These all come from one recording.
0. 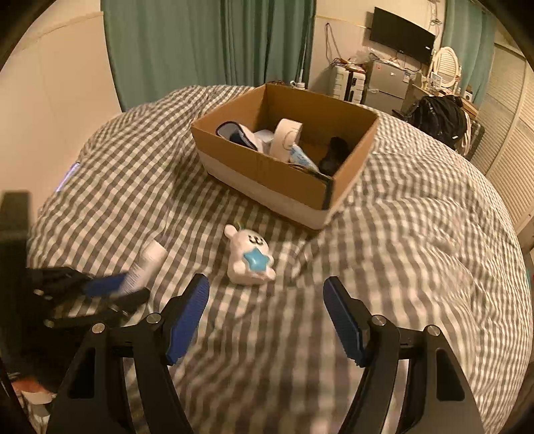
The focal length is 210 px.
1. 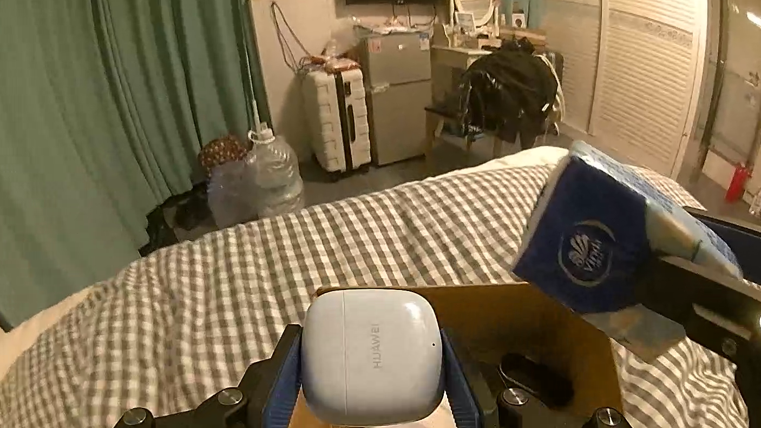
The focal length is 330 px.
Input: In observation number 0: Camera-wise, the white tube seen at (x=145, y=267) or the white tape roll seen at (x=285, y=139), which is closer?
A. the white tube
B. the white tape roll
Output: A
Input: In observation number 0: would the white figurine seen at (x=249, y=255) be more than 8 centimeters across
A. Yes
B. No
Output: B
